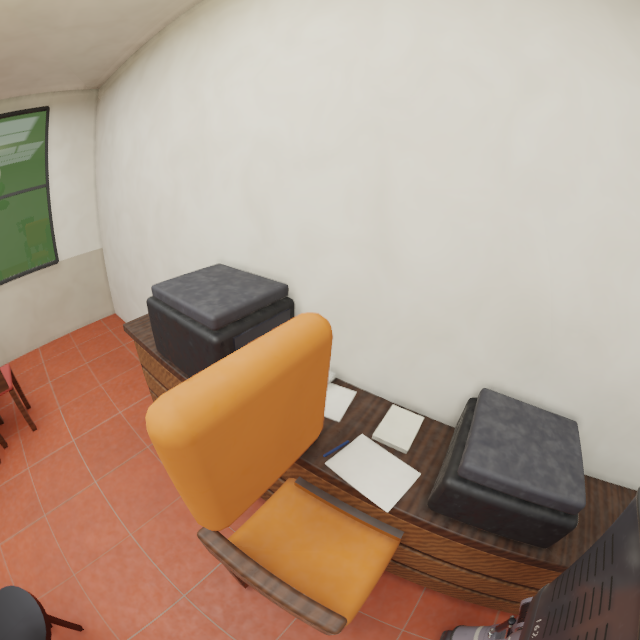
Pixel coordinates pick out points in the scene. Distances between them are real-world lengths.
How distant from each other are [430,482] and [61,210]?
165.03 inches

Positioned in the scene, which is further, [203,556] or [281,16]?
[203,556]

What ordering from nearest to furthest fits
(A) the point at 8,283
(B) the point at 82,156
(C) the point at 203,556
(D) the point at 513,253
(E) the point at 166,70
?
(D) the point at 513,253 < (C) the point at 203,556 < (E) the point at 166,70 < (A) the point at 8,283 < (B) the point at 82,156

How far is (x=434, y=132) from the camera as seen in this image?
31.93 inches

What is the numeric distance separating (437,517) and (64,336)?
4242 mm

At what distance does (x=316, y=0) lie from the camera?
0.744 m

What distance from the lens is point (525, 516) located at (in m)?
0.602

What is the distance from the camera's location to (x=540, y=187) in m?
0.686

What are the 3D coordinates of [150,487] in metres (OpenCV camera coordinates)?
(-1.099, 1.086, 1.474)

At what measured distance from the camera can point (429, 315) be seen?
1.082 meters

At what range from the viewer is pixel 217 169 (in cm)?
141.9

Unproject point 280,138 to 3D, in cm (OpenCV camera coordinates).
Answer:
(-17.7, -81.5, 114.3)

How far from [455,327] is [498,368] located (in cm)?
24.3

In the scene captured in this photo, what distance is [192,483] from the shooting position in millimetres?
539

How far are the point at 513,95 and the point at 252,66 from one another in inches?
46.54

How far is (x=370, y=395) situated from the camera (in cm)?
136.8

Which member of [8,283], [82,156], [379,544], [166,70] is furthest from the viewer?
[82,156]

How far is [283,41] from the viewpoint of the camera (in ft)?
3.005

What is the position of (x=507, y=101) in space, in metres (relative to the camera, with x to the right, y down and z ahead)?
(0.604, -0.704, 0.625)

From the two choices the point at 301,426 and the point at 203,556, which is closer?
the point at 301,426

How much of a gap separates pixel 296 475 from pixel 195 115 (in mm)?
2020

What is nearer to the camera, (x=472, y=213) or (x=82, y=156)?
(x=472, y=213)

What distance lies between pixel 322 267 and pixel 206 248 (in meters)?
0.859
